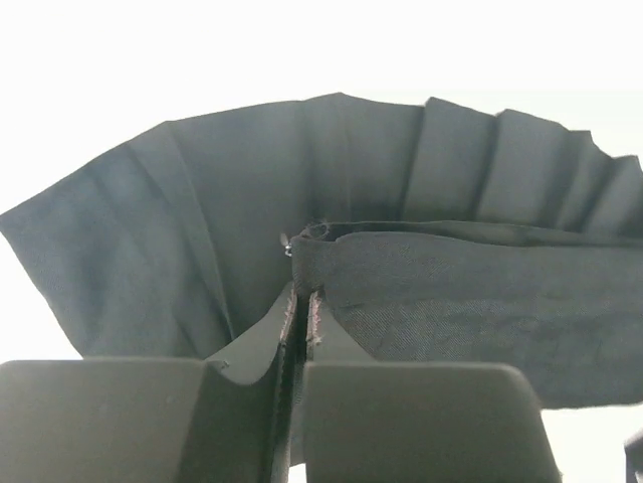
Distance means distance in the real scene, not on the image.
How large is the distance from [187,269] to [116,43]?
0.121 metres

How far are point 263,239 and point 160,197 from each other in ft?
0.188

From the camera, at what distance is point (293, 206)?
21.2cm

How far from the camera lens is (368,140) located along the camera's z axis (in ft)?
0.710

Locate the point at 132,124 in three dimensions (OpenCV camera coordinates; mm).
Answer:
(-101, -65, 206)

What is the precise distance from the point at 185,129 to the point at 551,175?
0.212 m

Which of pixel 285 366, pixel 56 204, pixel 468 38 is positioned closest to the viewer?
pixel 285 366

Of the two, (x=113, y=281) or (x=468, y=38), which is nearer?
(x=113, y=281)

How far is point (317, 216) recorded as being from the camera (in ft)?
0.709

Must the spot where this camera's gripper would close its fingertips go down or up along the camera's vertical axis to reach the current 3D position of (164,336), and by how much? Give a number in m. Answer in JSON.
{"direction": "down", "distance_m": 0.030}

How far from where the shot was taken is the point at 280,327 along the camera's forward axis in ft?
0.328

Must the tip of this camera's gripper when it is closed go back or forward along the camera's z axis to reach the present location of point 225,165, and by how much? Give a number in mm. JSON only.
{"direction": "forward", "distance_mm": 54}

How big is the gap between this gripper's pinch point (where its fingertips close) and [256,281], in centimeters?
7.0

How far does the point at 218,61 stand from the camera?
21.3 cm

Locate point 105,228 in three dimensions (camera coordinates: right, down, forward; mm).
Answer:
(-111, -9, 199)

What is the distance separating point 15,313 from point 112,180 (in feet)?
0.289

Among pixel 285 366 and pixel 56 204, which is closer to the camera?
pixel 285 366

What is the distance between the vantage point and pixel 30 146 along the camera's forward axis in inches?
7.64

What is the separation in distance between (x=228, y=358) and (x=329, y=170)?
5.94 inches

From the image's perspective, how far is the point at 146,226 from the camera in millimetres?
201

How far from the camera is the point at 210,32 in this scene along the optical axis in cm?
21.0

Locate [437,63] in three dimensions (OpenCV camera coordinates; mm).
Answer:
(73, -117, 250)

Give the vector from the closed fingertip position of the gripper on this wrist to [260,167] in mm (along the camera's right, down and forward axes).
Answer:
(-27, -58, 57)

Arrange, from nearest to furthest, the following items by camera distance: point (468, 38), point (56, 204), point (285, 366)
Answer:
point (285, 366)
point (56, 204)
point (468, 38)

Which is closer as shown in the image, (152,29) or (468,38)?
(152,29)

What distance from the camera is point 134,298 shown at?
202mm
